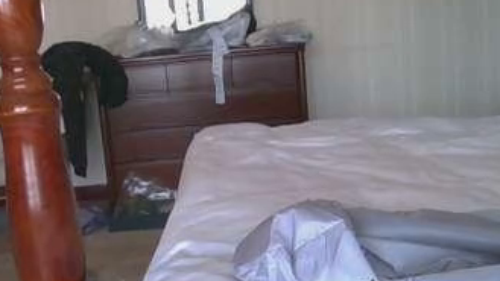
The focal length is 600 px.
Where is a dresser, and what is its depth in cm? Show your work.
Position in the image: (148, 132)
Endpoints: (102, 130), (306, 109)
Span in the image = sqrt((306 - 102)^2 + (130 - 109)^2) = 205 px
Actual span: about 115.8 cm
Distance = focal length * actual span / span in the image = 600 * 115.8 / 205 = 338.9 cm
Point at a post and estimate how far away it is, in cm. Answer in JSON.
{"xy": [47, 242], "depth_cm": 79.5}
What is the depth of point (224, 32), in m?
3.304
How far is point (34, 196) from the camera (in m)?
0.788
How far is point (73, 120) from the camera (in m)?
3.024
